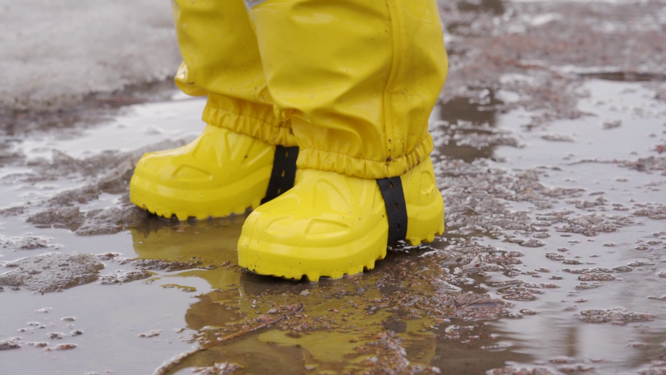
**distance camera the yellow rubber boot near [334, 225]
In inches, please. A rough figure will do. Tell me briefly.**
33 inches.

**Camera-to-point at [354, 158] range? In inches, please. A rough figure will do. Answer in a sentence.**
The depth is 34 inches.

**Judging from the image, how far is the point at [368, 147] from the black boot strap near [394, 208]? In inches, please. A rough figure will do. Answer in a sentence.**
It's about 2 inches.

